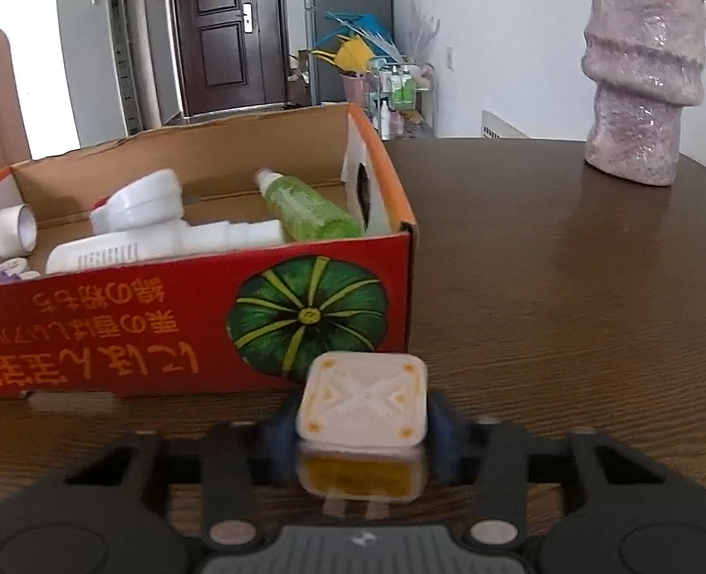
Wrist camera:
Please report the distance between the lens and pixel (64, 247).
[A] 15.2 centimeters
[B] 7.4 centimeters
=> [A]
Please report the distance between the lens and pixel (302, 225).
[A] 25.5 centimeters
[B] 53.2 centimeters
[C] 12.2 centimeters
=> [A]
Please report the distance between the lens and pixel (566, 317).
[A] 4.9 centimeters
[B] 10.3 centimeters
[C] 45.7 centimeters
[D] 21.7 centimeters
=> [D]
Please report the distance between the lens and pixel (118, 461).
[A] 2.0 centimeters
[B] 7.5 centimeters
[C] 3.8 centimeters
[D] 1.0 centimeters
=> [B]
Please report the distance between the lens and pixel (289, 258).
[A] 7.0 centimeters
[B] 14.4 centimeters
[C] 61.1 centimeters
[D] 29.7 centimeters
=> [B]
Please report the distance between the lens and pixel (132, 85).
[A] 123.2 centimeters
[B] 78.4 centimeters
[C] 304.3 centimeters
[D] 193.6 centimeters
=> [C]
